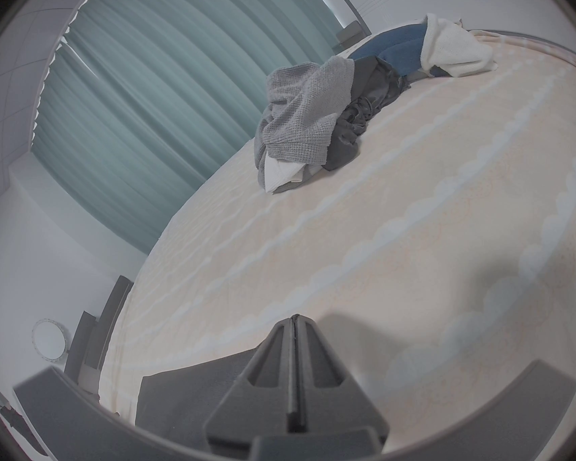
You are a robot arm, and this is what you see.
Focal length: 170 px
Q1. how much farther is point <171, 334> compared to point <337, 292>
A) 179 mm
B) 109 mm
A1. B

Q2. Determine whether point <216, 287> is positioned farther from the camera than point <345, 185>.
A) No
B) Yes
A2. B

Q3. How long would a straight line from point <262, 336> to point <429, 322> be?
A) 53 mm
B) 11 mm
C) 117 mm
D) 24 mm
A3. C

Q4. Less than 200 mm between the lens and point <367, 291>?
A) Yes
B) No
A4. A

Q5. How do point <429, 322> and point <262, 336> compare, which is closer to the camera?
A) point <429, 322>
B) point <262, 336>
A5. A

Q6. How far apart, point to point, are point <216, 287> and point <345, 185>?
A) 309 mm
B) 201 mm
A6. B

